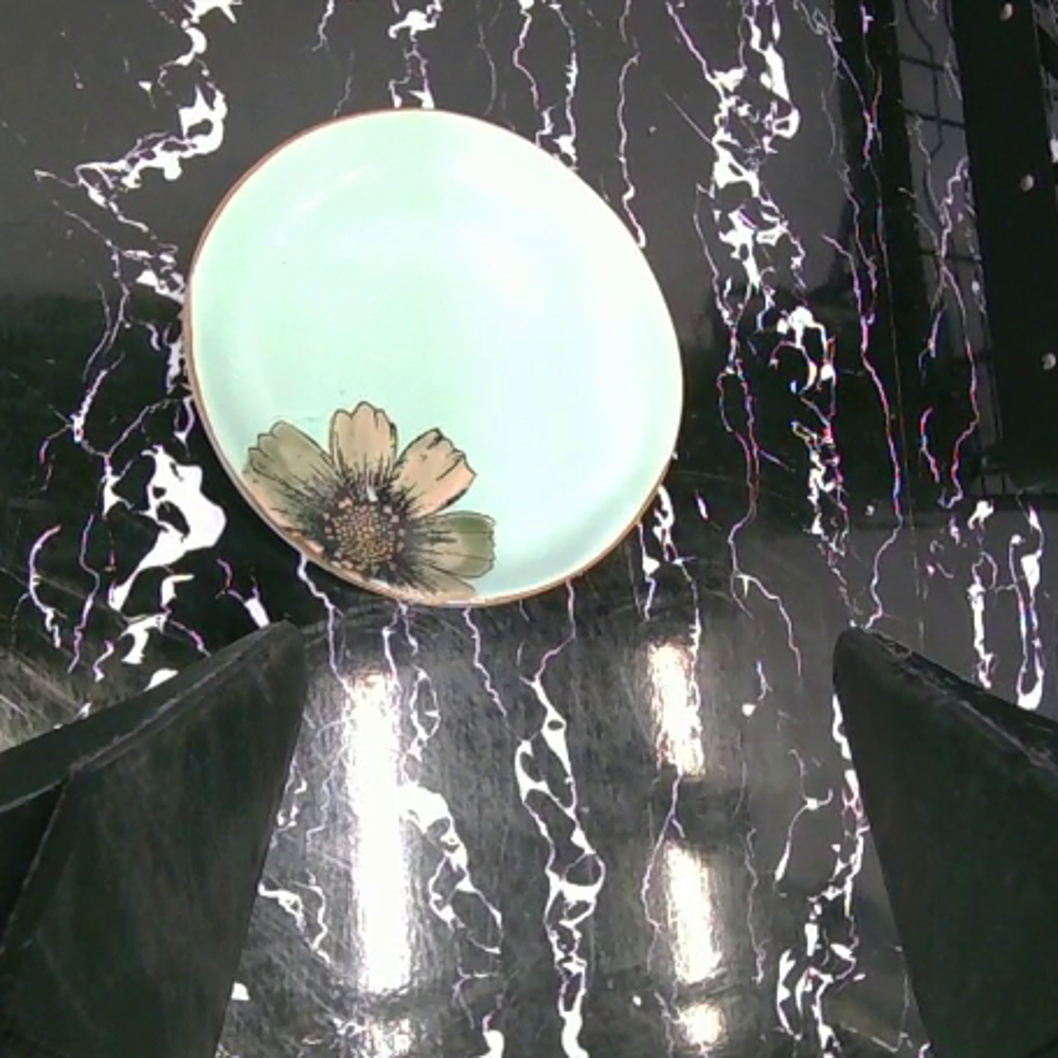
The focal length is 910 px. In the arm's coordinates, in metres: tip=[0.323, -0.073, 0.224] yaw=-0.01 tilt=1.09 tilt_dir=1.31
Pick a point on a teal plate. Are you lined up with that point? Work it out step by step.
Teal plate: at (432, 339)
Going straight down, the gripper lands at: (332, 667)
Gap right in the image ≈ 0.031 m
Gap up in the image ≈ 0.131 m
Image right, in the arm's axes = (cos(yaw), sin(yaw)) = (cos(-0.01), sin(-0.01)) = (1.000, -0.010)
Image up, in the arm's axes = (-sin(yaw), cos(yaw)) = (0.010, 1.000)
Move = gap right × image right + gap up × image up = 0.031 × (1.000, -0.010) + 0.131 × (0.010, 1.000) = (0.032, 0.131) m
New position = tip + move = (0.323, -0.073) + (0.032, 0.131) = (0.355, 0.058) m
Distance to move = √(0.032² + 0.131²) = 0.135 m
Lined up (within 0.02 m)? 0.135 ≥ 0.02, so no
